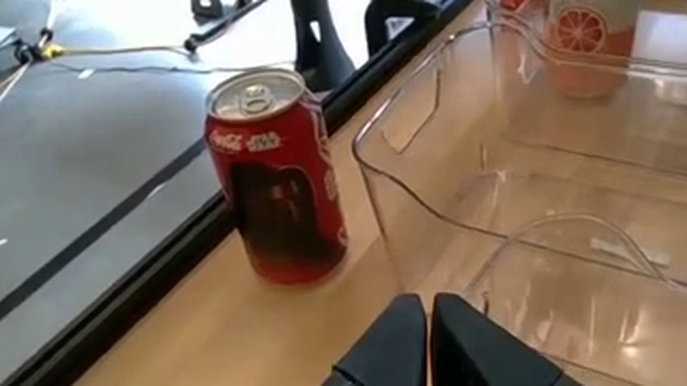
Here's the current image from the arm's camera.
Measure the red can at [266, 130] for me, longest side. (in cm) I'd say 12.8 centimetres.
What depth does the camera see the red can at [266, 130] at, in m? About 0.308 metres from the camera.
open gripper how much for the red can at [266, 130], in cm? Maybe 6.1 centimetres.
